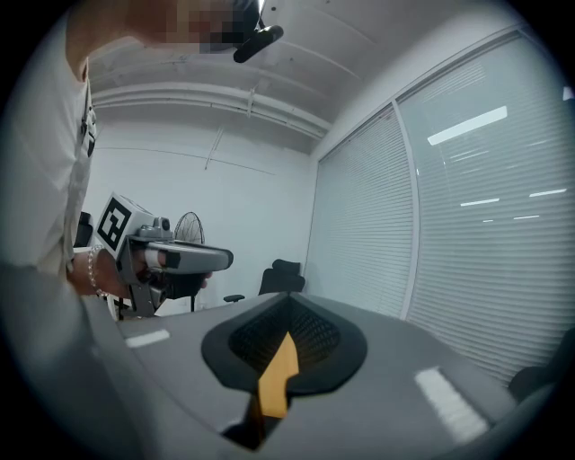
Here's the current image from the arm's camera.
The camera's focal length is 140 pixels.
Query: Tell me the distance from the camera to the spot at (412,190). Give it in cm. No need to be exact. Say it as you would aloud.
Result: fifty-four centimetres
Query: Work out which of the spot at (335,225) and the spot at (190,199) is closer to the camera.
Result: the spot at (335,225)
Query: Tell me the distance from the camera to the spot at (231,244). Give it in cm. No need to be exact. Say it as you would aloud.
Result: one hundred fifty-four centimetres
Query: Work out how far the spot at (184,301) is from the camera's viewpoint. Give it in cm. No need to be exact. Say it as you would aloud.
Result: one hundred thirty centimetres
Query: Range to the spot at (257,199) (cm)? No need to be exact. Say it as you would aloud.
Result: one hundred sixty-six centimetres
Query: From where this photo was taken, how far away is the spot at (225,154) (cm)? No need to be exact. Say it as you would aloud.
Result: one hundred fifty-eight centimetres
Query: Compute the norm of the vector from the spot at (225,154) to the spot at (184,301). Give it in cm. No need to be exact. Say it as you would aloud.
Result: one hundred ninety-five centimetres
